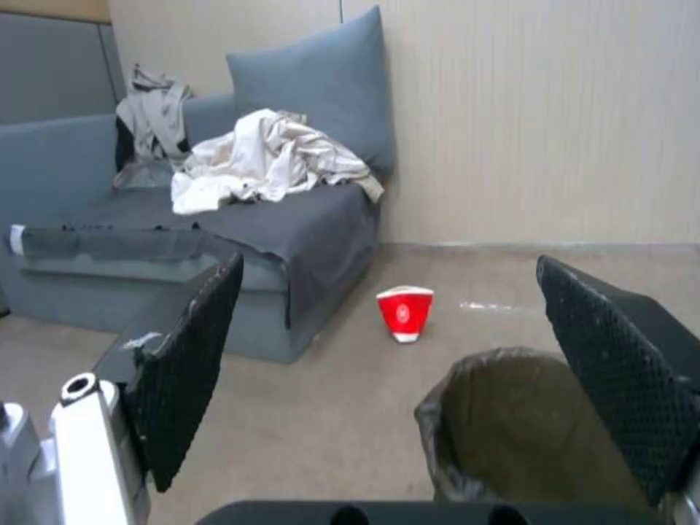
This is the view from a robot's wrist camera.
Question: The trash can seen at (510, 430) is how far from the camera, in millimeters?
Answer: Around 465 mm.

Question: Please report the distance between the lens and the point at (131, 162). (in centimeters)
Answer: Maybe 167.8 cm.

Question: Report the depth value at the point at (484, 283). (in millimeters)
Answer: Maybe 1192 mm.

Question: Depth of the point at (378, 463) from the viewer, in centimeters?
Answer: It's 67.5 cm away.

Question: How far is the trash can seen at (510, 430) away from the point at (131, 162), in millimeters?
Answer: The distance is about 1811 mm.

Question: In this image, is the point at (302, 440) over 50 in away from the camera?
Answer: No

